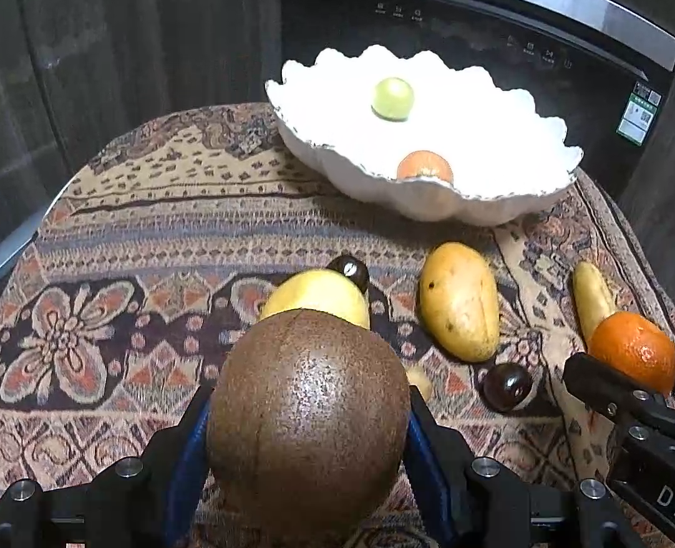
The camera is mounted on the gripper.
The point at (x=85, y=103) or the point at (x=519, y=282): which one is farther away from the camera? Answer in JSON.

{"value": "point at (x=85, y=103)"}

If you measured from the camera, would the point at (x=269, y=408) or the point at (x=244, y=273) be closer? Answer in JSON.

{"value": "point at (x=269, y=408)"}

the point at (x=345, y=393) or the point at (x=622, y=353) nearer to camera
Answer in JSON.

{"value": "point at (x=345, y=393)"}

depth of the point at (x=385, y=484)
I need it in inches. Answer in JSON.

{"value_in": 3.4}

